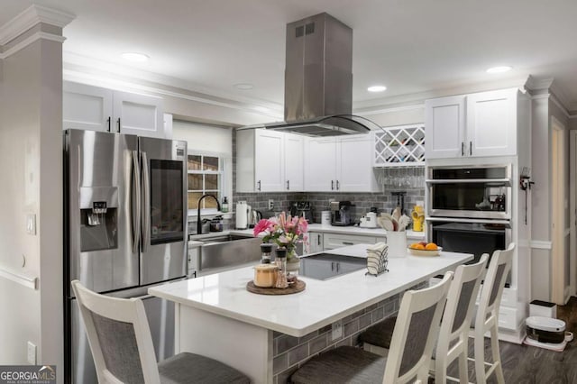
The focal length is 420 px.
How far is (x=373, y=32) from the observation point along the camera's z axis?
9.53 ft

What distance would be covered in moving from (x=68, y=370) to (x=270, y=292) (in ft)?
5.53

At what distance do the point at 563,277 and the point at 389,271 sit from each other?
3921 mm

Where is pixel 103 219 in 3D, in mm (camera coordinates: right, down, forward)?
(-1278, 190, 2904)

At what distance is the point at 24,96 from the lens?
8.91 ft

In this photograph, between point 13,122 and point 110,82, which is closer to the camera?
point 13,122

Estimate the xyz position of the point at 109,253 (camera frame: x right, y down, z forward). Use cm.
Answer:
(-123, 42, 289)

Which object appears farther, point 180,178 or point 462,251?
point 462,251

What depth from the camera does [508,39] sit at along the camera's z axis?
3.03 m

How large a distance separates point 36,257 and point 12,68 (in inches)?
52.0

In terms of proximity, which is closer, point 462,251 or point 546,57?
point 546,57

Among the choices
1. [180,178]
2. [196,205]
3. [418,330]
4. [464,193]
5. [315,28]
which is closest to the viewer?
[418,330]

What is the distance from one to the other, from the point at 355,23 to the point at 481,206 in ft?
7.31

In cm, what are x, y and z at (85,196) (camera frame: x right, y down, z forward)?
(-133, 3, 275)

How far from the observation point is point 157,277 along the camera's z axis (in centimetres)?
318

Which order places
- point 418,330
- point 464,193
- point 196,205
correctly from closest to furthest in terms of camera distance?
point 418,330
point 464,193
point 196,205

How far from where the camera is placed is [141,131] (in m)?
3.48

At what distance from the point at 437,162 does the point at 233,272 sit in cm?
268

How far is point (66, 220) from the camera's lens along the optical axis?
2.72m

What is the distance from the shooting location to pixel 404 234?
3004mm

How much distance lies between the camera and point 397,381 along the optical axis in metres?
1.58

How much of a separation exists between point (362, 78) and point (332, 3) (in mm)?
1726

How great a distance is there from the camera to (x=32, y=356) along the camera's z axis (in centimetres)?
268
